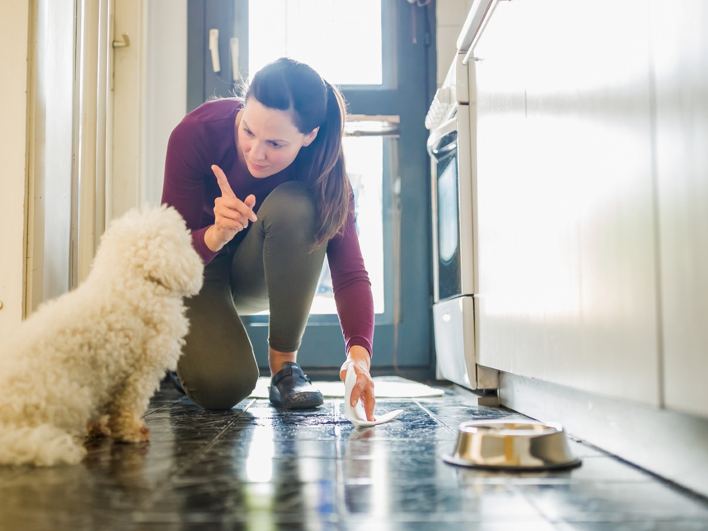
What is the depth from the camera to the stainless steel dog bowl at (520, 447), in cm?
101.9
